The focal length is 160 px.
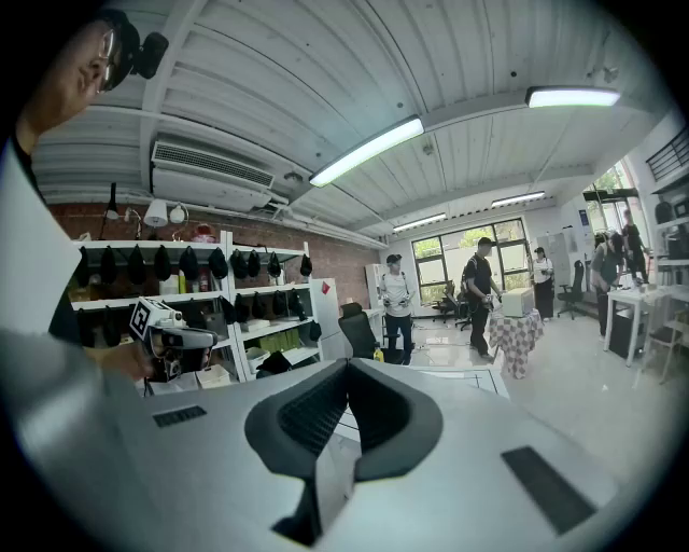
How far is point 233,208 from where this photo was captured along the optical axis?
78.93 inches

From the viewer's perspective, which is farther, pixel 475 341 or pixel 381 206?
pixel 381 206

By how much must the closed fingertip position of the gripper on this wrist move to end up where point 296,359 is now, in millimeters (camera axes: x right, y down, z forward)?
(-599, 969, 1785)

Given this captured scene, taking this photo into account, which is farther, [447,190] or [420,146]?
[447,190]

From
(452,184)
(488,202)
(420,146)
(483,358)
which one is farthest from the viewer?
(488,202)

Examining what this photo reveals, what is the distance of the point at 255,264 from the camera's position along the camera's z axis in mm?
1611

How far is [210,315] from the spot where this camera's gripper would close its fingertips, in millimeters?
1616

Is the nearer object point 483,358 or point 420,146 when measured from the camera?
point 420,146

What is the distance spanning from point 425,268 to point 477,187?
134.91 inches

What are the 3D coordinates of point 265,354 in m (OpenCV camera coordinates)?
(-0.892, 0.852, 1.637)

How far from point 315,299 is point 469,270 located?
2.39 meters

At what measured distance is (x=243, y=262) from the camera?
1529 mm

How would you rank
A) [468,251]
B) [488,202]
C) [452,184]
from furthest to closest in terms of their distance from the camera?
[468,251], [488,202], [452,184]

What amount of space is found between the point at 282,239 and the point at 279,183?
38.19 inches

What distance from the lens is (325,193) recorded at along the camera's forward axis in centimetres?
272.3

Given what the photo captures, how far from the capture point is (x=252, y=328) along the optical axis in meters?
1.60

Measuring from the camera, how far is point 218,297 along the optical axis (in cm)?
130.9

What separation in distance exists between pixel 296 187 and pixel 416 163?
193.3cm

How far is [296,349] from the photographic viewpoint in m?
2.11

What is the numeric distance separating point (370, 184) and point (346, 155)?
138.8 centimetres

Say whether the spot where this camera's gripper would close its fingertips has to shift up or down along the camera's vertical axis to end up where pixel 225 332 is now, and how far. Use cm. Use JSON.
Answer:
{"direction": "down", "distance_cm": 44.9}

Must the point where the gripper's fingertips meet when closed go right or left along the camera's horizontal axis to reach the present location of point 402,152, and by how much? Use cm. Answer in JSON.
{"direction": "right", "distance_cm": 80.8}

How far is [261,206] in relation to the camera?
213.6cm

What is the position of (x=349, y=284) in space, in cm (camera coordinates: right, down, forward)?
(12.1, 14.9, 425.9)

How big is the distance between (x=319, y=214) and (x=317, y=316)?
2314 millimetres

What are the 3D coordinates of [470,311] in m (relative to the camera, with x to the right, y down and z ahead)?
(2.024, 0.522, 2.211)

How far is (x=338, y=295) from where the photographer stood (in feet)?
12.55
